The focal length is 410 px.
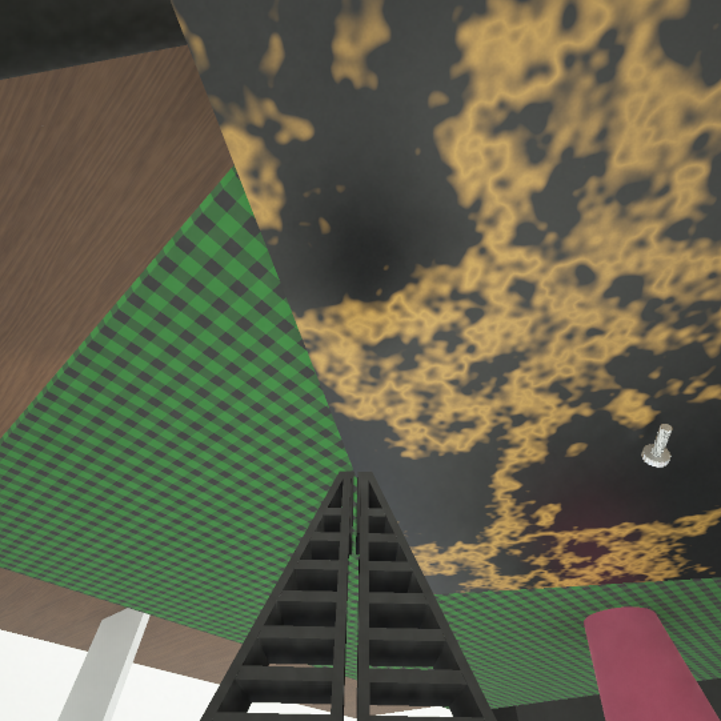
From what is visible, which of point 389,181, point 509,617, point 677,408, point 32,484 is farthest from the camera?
point 509,617

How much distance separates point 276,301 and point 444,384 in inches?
2.71

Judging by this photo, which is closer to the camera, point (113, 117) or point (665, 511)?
point (665, 511)

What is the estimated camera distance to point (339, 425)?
0.173 meters

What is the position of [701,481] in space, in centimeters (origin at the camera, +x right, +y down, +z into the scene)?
(15.9, 5.6, 19.2)

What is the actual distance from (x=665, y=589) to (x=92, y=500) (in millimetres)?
358

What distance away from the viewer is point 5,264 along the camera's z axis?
110.3cm

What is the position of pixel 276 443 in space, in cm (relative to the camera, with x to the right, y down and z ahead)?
(-3.7, 3.7, 18.3)

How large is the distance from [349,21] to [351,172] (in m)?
0.030

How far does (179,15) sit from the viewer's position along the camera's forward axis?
0.088m

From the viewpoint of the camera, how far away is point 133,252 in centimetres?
107.2

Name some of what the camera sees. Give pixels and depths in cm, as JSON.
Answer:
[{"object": "cup", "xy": [645, 677], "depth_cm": 26.1}, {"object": "bolt", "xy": [657, 448], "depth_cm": 16.8}]

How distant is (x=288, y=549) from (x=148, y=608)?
159 millimetres

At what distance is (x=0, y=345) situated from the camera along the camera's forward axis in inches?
50.72

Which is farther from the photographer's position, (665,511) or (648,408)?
(665,511)

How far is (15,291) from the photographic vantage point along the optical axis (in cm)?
115.7

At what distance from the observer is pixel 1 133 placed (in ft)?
2.944

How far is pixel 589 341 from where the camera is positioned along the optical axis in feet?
0.464
